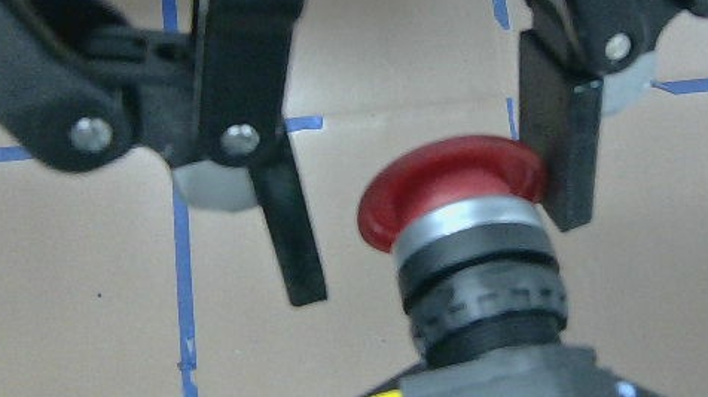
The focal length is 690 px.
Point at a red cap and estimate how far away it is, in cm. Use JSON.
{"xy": [446, 171], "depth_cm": 13.3}
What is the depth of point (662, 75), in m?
0.507
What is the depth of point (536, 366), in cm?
10.8
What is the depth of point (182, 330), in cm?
46.1
